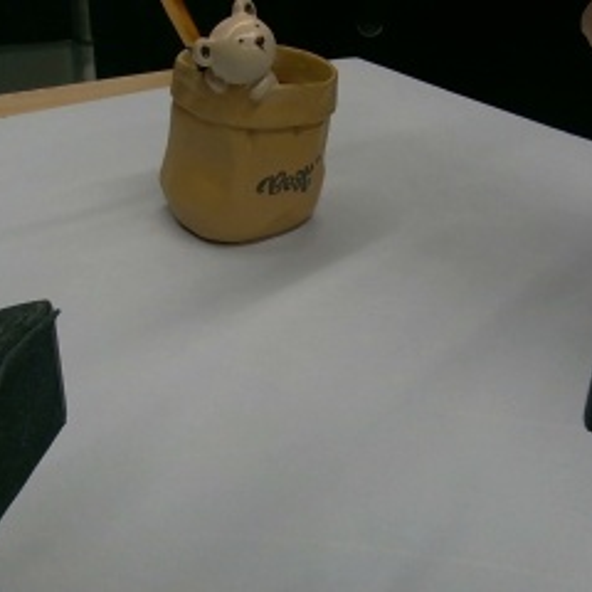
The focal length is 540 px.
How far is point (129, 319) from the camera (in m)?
0.22
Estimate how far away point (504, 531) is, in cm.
16.3
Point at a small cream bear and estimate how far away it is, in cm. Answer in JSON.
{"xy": [238, 45], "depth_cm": 20.5}
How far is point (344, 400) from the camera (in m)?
0.20
